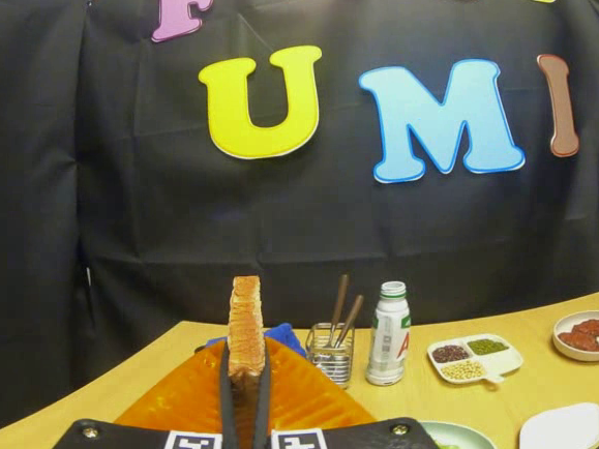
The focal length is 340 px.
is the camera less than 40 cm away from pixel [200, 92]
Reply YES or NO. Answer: NO
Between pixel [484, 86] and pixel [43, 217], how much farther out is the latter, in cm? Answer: 11.8 cm
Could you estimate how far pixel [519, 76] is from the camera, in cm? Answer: 62.4 cm
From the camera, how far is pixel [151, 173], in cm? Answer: 83.4 cm
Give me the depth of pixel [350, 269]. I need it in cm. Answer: 76.7 cm
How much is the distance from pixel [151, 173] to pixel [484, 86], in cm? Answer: 88.7 cm
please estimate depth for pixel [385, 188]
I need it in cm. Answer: 73.3 cm
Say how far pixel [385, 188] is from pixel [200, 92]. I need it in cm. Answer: 54.2 cm
